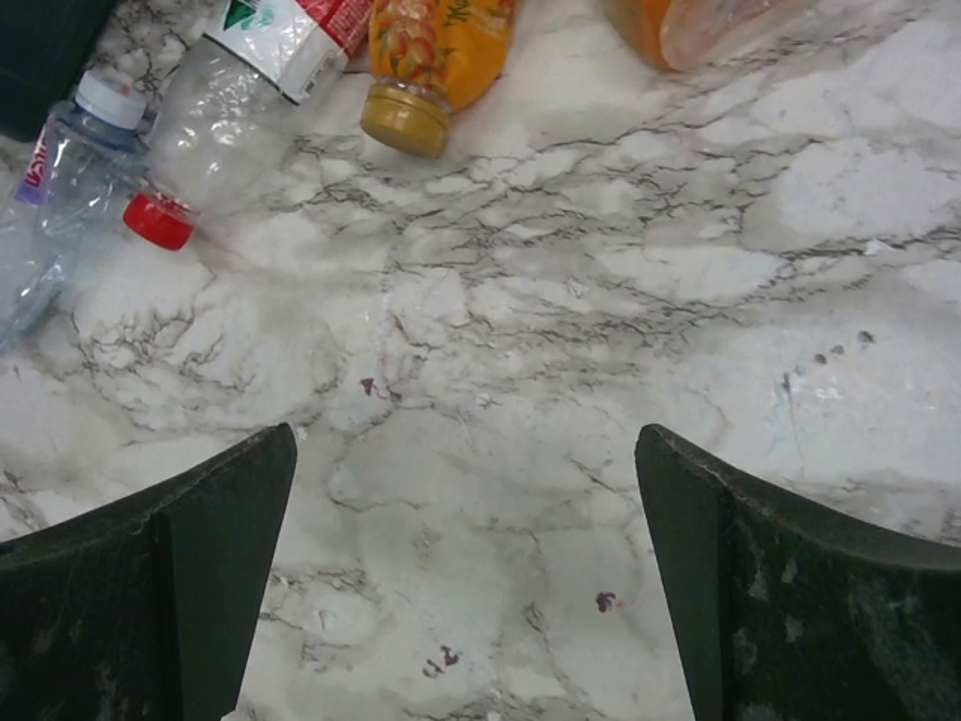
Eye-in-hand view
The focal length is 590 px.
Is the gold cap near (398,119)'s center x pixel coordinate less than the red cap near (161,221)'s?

no

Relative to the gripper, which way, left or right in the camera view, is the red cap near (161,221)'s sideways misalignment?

left

